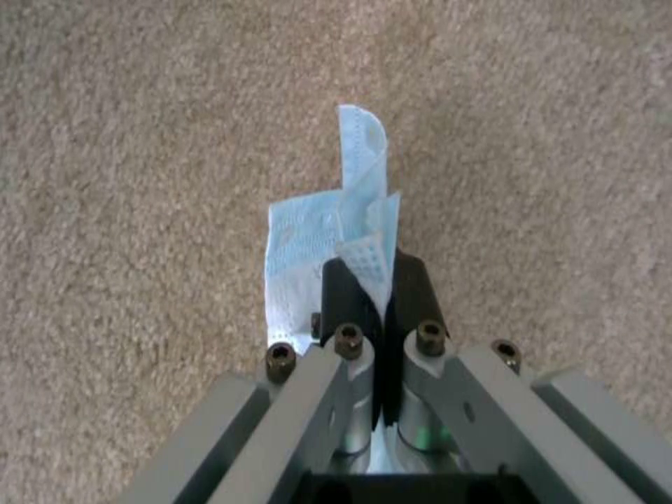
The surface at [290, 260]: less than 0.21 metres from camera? Yes
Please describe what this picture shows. A metallic gripper with black fingertips is holding a crumpled light blue and white piece of thin material, which resembles a disposable face mask, above a beige carpet.
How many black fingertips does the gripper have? The gripper has two black fingertips.
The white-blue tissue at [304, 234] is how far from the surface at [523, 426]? About 0.088 metres apart.
